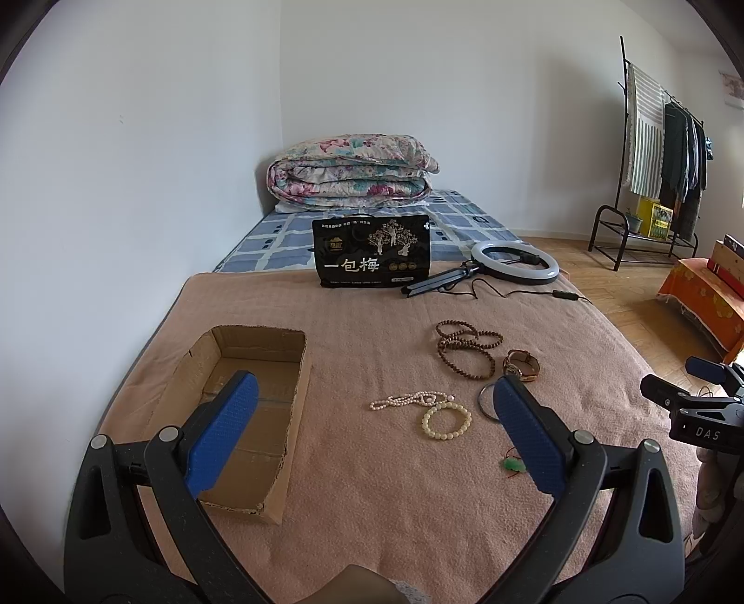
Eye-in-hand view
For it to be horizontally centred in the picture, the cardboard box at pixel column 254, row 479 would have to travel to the right.
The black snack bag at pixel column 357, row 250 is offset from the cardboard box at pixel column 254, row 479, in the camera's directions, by 102 millimetres right, 296 millimetres up and 330 millimetres forward.
